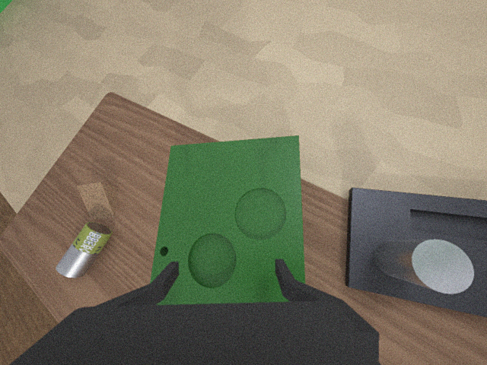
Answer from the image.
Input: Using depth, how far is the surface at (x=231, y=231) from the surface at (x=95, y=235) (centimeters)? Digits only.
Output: 18
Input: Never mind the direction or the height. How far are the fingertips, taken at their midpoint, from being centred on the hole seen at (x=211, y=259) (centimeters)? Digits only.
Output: 3
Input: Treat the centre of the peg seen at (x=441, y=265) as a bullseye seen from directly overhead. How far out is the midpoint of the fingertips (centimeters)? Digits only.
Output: 14
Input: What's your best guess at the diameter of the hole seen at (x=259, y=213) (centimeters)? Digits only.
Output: 5
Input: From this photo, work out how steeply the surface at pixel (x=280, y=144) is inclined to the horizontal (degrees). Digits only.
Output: 0
